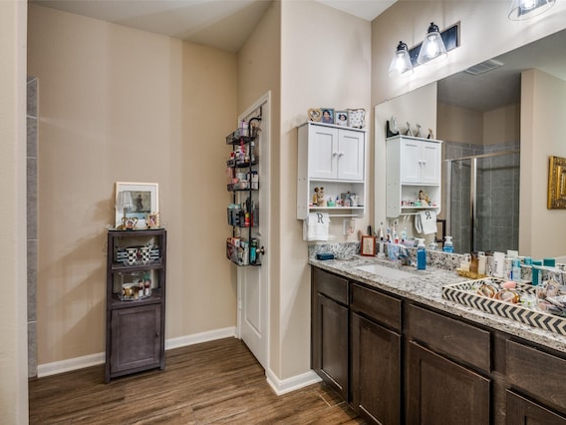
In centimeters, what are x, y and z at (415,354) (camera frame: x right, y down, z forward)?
(66, 71, 149)

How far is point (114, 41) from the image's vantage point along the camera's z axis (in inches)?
107

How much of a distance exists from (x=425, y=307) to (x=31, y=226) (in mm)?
2888

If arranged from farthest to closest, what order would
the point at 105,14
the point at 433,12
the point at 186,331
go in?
the point at 186,331 → the point at 105,14 → the point at 433,12

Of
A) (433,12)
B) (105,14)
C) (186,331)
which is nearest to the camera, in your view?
(433,12)

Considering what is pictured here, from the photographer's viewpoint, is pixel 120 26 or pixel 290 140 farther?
pixel 120 26

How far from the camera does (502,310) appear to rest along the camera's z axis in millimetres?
1160

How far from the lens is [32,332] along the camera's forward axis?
247 cm

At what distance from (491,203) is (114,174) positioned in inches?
115

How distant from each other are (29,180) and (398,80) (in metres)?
3.02

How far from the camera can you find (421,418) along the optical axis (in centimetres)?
146

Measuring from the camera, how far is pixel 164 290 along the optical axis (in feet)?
8.35

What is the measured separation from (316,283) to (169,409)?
133 centimetres

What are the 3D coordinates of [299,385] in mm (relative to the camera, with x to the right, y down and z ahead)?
(129, 1330, 2322)

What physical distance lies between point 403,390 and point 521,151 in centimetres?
144

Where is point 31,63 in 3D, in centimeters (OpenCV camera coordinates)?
(-201, -119, 247)

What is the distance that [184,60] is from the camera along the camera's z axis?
117 inches

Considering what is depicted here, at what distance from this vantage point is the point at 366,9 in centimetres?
249

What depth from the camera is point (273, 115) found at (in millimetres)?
2348

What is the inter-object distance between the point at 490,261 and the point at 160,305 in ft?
7.95

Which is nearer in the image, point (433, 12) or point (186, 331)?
point (433, 12)

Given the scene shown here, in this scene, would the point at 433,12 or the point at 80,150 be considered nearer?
the point at 433,12

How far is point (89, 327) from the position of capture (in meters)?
2.67
